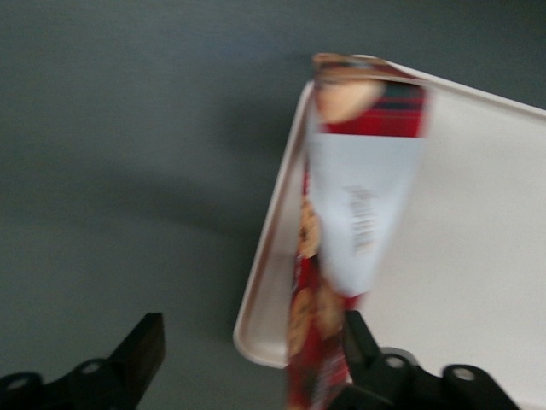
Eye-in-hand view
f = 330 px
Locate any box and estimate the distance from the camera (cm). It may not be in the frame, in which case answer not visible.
(368, 197), 13.6cm

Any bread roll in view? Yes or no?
No

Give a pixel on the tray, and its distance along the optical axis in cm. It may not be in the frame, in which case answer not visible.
(486, 255), 25.7cm

